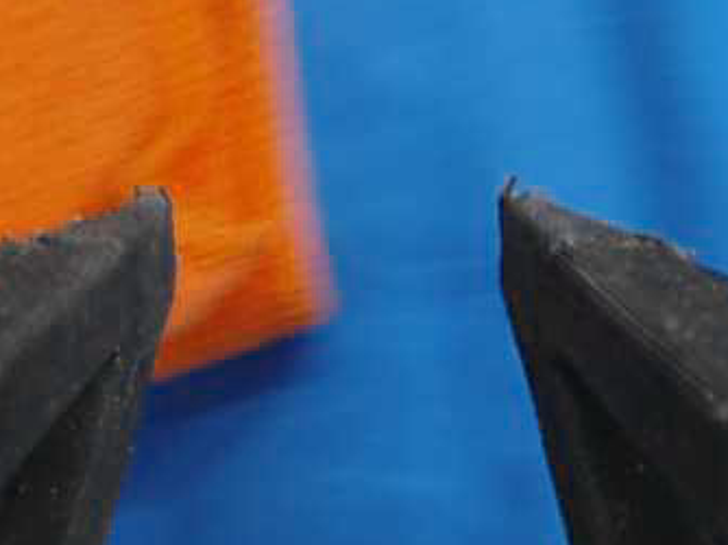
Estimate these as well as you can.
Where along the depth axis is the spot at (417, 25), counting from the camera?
About 8.3 inches.
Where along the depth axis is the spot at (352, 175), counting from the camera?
About 8.2 inches.
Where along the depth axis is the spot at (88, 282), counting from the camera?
About 5.0 inches.
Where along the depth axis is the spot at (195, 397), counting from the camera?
About 8.0 inches.
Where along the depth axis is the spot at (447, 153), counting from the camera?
About 8.2 inches.
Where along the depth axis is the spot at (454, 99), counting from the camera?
About 8.2 inches.
